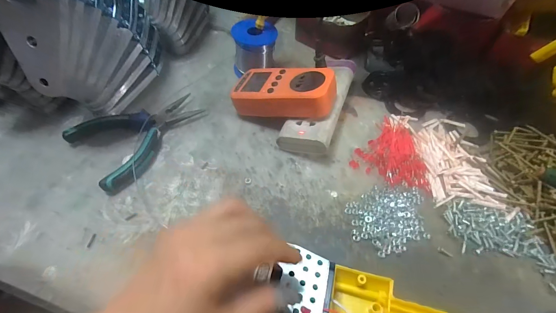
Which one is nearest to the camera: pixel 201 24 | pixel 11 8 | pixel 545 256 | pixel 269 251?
pixel 269 251

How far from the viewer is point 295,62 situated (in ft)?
1.455

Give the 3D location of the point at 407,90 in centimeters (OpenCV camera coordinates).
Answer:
(20.0, -10.1, 40.7)

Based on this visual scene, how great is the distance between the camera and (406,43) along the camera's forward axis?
439 millimetres

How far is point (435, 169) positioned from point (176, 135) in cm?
32.4

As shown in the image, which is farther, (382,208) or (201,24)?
(201,24)

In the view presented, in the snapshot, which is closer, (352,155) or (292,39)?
(352,155)

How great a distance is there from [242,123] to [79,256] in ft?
0.734

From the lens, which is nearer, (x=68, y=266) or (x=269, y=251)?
(x=269, y=251)

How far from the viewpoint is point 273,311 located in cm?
16.0

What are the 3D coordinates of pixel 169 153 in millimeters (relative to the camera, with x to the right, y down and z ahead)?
(-131, -3, 318)

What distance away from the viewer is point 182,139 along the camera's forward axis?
0.334m

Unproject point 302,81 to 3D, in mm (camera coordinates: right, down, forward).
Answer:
(30, -91, 317)

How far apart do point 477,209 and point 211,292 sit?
298 millimetres

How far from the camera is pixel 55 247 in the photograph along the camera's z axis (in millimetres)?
247

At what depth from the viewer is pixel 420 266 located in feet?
0.845

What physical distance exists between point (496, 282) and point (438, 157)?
14.1cm

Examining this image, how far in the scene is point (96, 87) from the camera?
12.17 inches

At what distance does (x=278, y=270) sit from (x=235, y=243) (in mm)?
95

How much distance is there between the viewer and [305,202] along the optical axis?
292mm

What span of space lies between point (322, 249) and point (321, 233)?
0.017 m

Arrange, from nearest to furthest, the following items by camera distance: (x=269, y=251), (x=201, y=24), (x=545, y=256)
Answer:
1. (x=269, y=251)
2. (x=545, y=256)
3. (x=201, y=24)

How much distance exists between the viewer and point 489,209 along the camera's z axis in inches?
11.36
